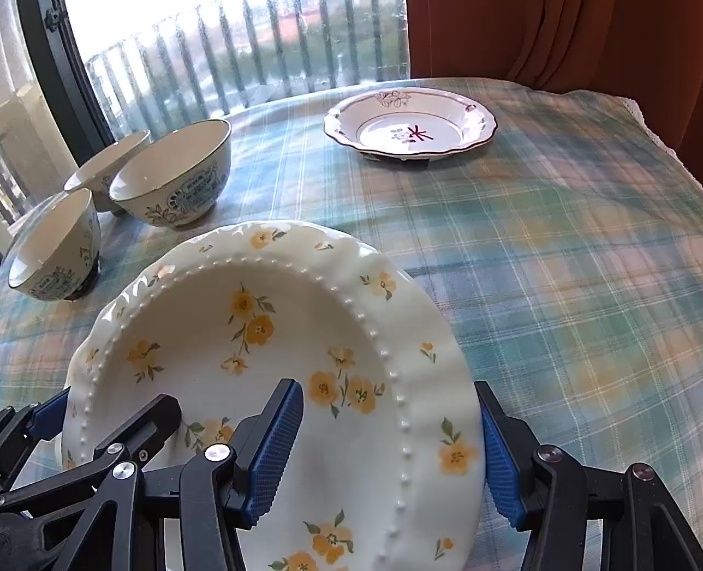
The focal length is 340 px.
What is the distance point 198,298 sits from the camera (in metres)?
0.153

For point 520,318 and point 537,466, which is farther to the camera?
point 520,318

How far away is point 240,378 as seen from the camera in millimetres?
145

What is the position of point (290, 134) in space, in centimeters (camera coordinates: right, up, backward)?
(-7.6, 18.1, -37.2)

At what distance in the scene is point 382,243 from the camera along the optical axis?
0.240 m

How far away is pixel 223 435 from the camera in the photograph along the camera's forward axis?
133 millimetres

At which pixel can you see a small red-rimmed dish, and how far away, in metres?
(413, 125), 0.340 metres

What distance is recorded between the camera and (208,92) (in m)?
1.689

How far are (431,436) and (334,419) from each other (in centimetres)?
4.4

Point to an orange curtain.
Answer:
(576, 10)

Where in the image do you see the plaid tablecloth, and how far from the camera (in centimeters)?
(603, 310), 18.1 centimeters

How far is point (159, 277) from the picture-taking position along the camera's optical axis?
153 mm

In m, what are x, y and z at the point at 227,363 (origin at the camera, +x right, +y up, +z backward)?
(-0.059, -0.036, -0.149)

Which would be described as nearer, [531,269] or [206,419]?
[206,419]

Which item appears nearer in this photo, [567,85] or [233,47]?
[567,85]

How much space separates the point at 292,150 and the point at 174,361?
269 millimetres

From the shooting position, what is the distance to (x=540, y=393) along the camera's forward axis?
0.158m

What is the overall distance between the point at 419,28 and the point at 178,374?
512 mm

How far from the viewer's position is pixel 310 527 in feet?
0.337

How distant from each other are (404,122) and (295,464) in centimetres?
34.9
